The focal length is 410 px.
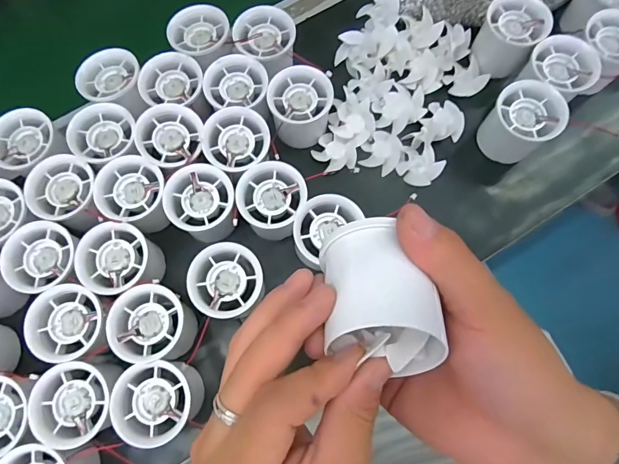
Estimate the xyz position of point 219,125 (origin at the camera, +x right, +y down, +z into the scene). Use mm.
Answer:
(-77, -91, 343)

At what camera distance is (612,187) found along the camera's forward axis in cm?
116.9

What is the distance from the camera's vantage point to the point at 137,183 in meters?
0.335

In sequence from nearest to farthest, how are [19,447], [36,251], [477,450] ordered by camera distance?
[477,450] → [19,447] → [36,251]

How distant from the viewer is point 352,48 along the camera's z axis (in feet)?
1.308

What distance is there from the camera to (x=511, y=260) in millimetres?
1455

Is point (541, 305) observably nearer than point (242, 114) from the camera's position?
No

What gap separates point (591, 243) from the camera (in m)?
1.315

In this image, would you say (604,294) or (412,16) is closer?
(412,16)

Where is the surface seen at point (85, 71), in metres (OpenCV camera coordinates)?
(-0.202, -0.145, 0.355)

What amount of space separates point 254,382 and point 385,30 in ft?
1.203

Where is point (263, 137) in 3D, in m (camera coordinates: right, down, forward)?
(-0.039, -0.080, 0.342)

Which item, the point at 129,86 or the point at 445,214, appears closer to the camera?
the point at 129,86

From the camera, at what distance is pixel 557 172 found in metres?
0.393

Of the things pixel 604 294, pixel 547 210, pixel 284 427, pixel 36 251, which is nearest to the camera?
pixel 284 427

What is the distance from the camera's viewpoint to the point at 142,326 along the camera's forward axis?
30.7cm

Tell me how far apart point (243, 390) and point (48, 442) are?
203 mm

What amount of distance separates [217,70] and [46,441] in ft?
1.041

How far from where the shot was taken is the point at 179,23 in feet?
1.213

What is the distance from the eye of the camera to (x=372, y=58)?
1.304 ft

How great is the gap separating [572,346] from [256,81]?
1677 mm

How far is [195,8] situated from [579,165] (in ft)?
1.273

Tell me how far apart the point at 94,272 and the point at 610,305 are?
1619 millimetres
